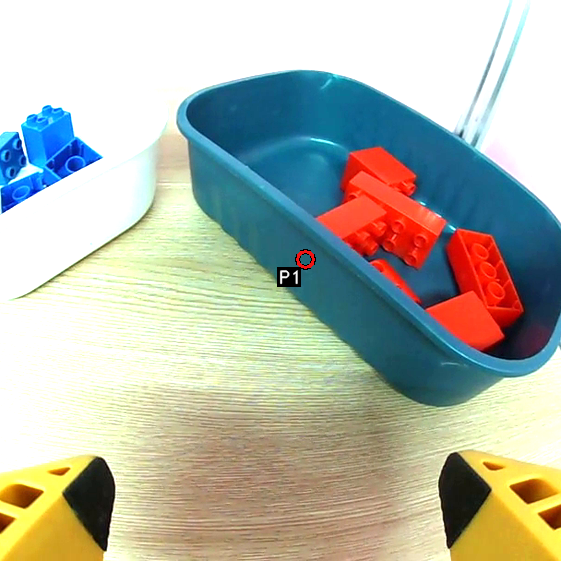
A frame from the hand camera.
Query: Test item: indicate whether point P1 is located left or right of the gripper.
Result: right
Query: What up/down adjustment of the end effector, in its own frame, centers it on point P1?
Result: up: 0.019 m
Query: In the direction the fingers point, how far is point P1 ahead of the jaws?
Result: approx. 0.100 m
